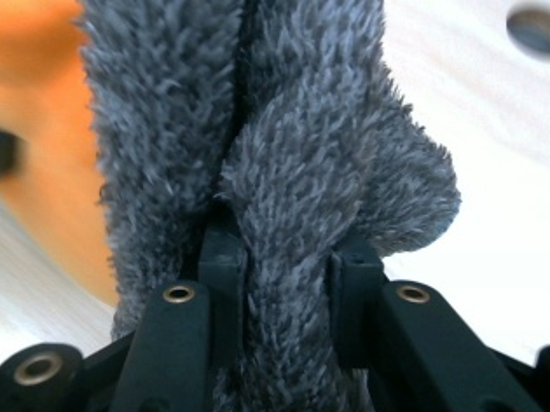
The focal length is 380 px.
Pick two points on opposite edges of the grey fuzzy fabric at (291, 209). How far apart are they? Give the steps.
Real size: about 8.8 cm
Opposite edges: (107, 209), (458, 209)
Apparent size = 458 - 107 = 351 px
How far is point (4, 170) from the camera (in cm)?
12.0
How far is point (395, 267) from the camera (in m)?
0.197
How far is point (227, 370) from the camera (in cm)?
7.7
